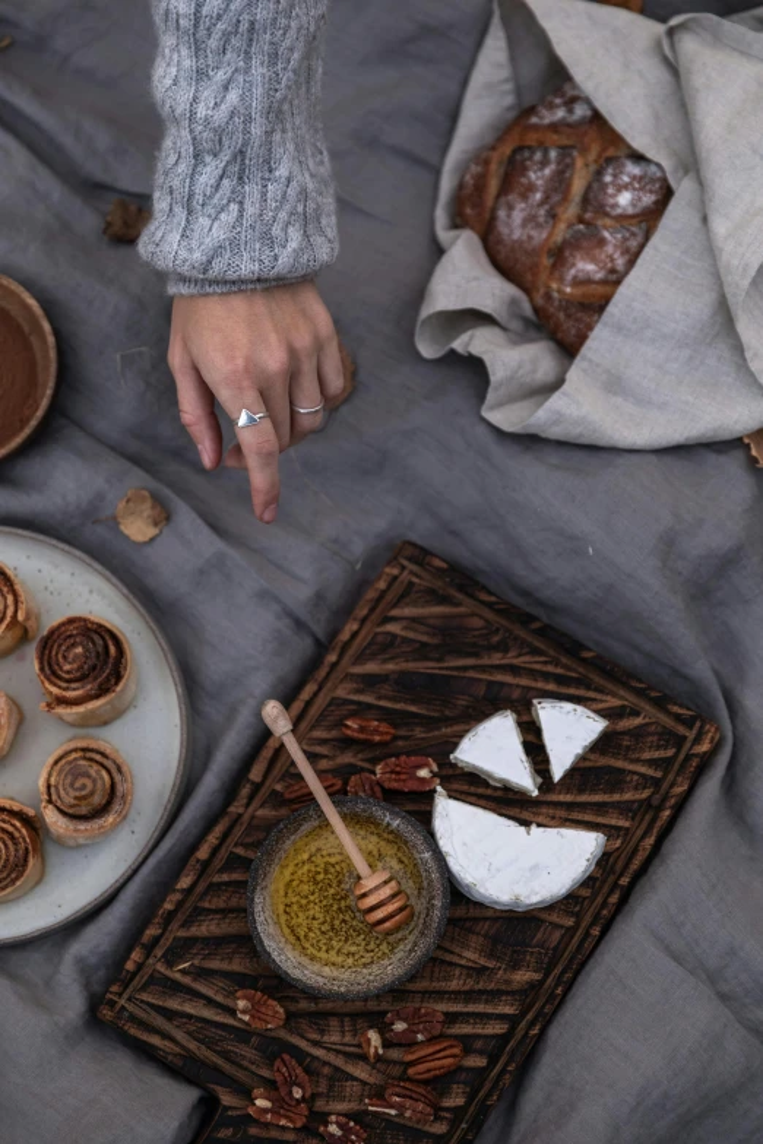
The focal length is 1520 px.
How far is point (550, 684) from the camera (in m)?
1.01
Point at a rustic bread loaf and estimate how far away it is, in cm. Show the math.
Location: (563, 209)
Edge pixels: (554, 92), (575, 352)
Size in the image = sqrt((575 - 554)^2 + (352 - 92)^2) = 261 px
Real size: about 17.7 cm
Depth = focal length * real size / size in the image = 1520 * 17.7 / 261 = 103.1 cm
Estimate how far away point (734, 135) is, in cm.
97.4
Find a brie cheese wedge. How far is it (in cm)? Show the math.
Location: (510, 856)
Edge pixels: (434, 836), (586, 875)
Size in the image = sqrt((586 - 434)^2 + (875 - 836)^2) = 157 px
Real size: about 9.8 cm
Depth = focal length * real size / size in the image = 1520 * 9.8 / 157 = 94.9 cm
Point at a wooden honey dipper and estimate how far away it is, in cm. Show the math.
Location: (370, 884)
Edge pixels: (268, 700), (399, 928)
Size in the image = sqrt((399 - 268)^2 + (928 - 700)^2) = 263 px
Real size: about 15.9 cm
Depth = focal length * real size / size in the image = 1520 * 15.9 / 263 = 91.9 cm
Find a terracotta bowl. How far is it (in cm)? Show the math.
Location: (405, 948)
Edge pixels: (252, 934), (448, 880)
Size in the image = sqrt((448 - 252)^2 + (934 - 880)^2) = 203 px
Real size: about 12.3 cm
Depth = focal length * real size / size in the image = 1520 * 12.3 / 203 = 92.1 cm
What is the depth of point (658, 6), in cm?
109.3
